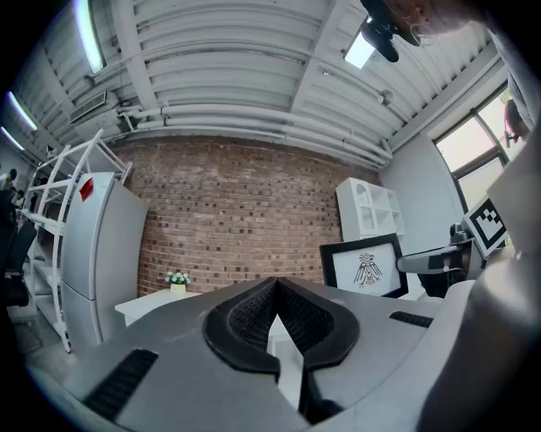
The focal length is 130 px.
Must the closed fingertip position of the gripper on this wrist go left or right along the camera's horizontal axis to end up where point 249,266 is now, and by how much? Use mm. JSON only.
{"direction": "left", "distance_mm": 219}

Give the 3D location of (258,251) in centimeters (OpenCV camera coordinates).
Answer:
(-13.9, 32.9, 114.9)

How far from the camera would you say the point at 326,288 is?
0.081 meters

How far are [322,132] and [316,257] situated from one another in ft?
5.025

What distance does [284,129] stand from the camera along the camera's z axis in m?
1.321

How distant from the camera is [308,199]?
142.5 cm

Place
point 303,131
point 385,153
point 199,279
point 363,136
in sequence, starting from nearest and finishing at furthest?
point 199,279 < point 303,131 < point 385,153 < point 363,136

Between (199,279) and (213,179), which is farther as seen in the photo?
(213,179)

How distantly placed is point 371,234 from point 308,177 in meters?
0.963

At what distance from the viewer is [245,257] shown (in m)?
1.107

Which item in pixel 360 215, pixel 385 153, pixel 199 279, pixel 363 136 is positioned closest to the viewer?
pixel 199 279

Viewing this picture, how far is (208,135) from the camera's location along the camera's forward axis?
1393 mm

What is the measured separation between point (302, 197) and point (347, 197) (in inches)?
20.00

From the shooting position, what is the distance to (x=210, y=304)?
0.200ft

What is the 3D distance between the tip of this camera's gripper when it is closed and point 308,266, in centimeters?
123.5

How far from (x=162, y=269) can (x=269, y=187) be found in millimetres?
1328

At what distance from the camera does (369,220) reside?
117.4 cm

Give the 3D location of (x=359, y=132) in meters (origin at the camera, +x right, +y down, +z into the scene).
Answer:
(1.374, -1.321, 1.599)

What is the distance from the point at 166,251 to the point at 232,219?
2.268 feet

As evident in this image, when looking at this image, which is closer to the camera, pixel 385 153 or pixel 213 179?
pixel 213 179

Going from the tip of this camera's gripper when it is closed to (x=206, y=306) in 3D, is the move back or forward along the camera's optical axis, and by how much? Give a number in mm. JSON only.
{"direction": "back", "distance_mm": 52}

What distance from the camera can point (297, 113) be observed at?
4.197 feet

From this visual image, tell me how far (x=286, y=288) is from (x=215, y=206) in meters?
1.233

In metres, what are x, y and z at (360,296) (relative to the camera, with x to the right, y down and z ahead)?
(0.055, 0.051, 0.063)

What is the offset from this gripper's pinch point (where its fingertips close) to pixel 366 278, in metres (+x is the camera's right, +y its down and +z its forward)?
(0.138, 0.045, 0.053)

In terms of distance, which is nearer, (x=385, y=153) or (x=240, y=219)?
(x=240, y=219)

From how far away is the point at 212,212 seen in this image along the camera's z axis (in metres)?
1.155
